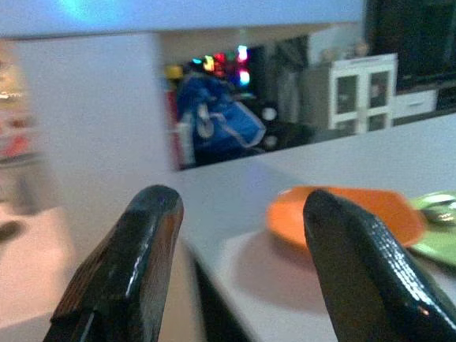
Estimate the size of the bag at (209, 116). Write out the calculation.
Actual span ≈ 24.6 cm
Endpoints: (181, 87), (240, 148)
Span in the image = √((240 − 181)² + (148 − 87)²) = 85 px
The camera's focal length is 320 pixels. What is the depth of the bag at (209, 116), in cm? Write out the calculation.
Depth = focal length × actual span / span in the image = 320 × 24.6 / 85 = 92.6 cm
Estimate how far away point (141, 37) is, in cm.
22.7
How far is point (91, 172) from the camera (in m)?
0.233
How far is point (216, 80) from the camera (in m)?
0.934
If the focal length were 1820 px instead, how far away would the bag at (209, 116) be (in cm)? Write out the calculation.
Depth = focal length × actual span / span in the image = 1820 × 24.6 / 85 = 526.7 cm
